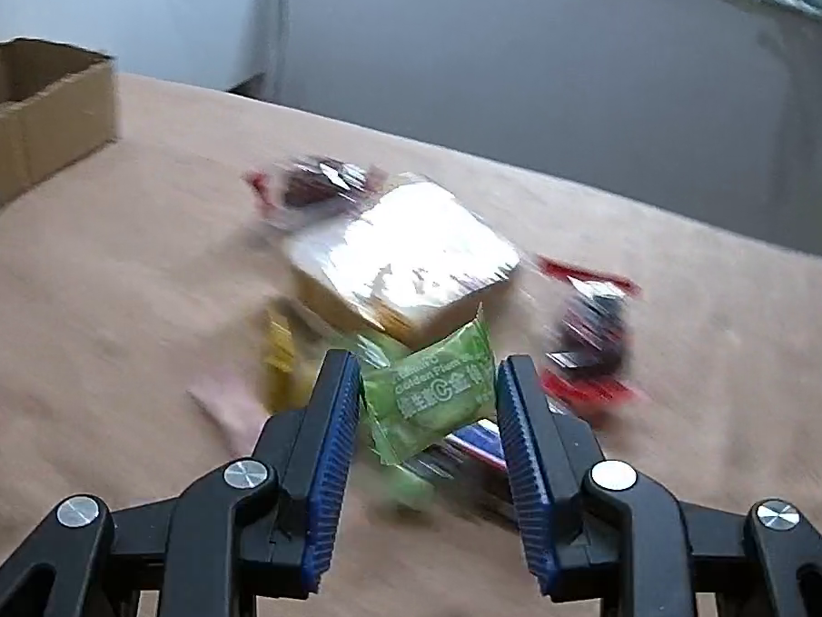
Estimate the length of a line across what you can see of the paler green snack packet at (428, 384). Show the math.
Real span ≈ 2.0 cm
Edges: (414, 353), (450, 432)
Apparent span = √((450 - 414)² + (432 - 353)²) = 87 px
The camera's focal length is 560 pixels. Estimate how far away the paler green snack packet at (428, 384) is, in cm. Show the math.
Distance from the camera = focal length · real span / apparent span = 560 · 2.0 / 87 = 12.9 cm
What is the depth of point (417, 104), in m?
0.859
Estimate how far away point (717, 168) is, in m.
0.764
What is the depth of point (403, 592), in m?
0.156
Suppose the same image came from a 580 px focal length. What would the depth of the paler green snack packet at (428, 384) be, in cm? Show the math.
Distance from the camera = focal length · real span / apparent span = 580 · 2.0 / 87 = 13.3 cm
